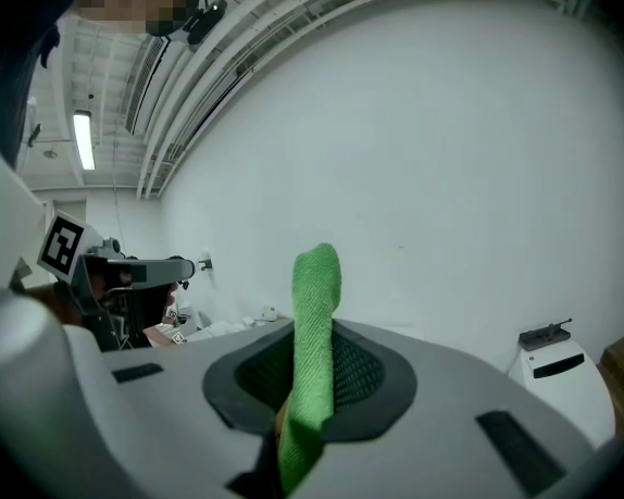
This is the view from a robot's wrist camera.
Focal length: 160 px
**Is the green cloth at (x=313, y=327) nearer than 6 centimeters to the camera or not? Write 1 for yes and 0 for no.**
0

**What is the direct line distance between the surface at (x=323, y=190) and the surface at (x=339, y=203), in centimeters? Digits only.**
11.7

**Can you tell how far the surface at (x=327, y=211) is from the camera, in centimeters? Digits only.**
82.0

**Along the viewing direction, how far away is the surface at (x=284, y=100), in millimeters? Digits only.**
869

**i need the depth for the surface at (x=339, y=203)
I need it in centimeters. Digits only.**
78.0

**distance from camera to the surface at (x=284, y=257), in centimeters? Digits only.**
101.3

